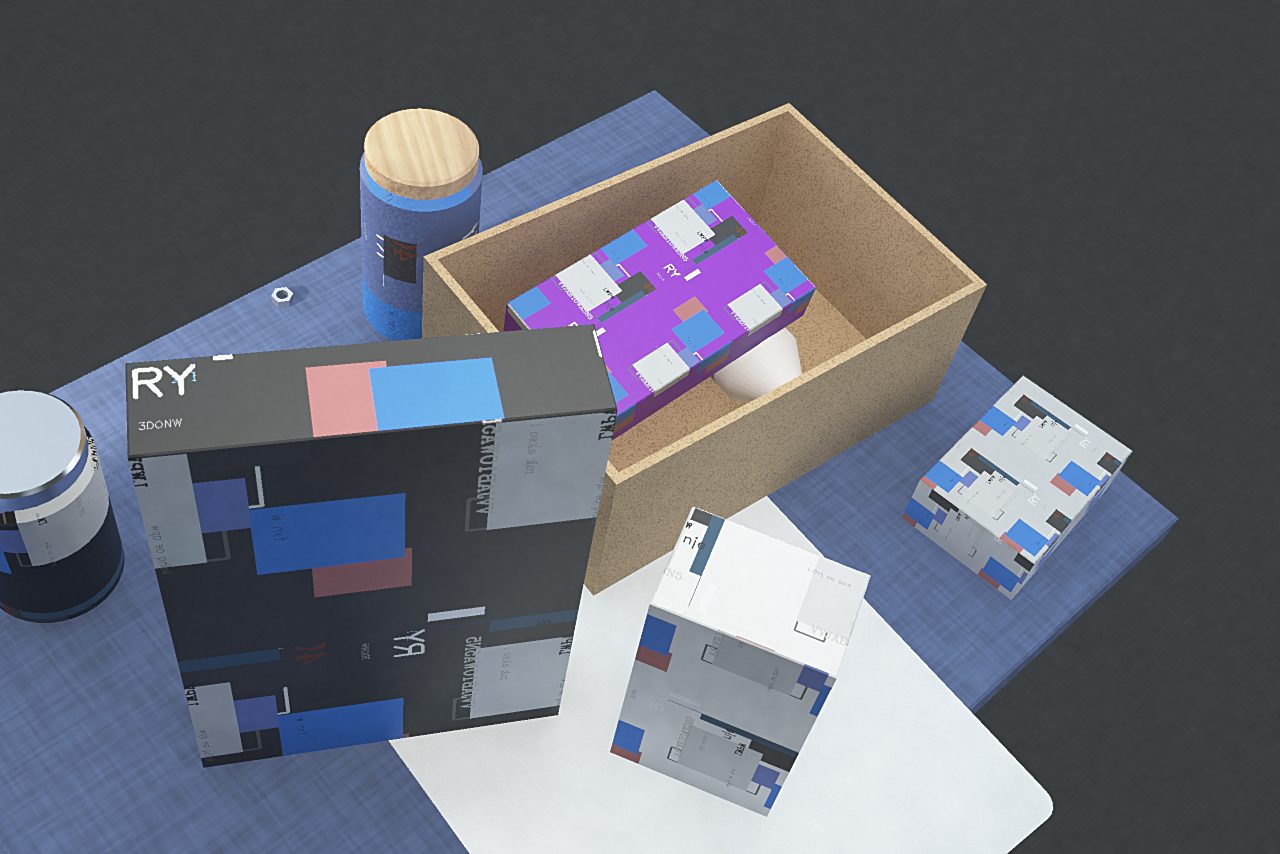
> Measure how far the box located at <371, 531> and the jar located at <413, 209> are from each other.
30.3 cm
> Now determine: the point at <849, 343> or the jar located at <413, 209>, which is farther from the camera?
the point at <849, 343>
> Can you tell me which is farther away, the point at <449, 523> or the point at <967, 337>?
the point at <967, 337>
